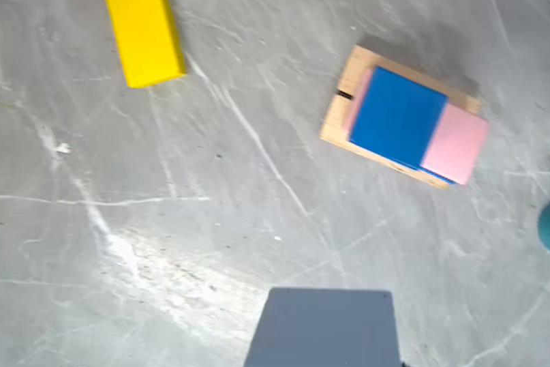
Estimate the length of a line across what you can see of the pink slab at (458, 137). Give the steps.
True size ≈ 2.9 cm
Edge pixels: (442, 177), (469, 113)
Size in pixels = sqrt((469 - 442)^2 + (177 - 113)^2) = 69 px
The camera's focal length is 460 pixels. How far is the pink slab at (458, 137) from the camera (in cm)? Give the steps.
Distance = focal length * true size / size in pixels = 460 * 2.9 / 69 = 19.3 cm
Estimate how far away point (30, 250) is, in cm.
27.6
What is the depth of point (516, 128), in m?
0.262
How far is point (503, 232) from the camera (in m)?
0.265
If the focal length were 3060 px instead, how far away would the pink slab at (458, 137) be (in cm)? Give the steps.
Distance = focal length * true size / size in pixels = 3060 * 2.9 / 69 = 128.6 cm
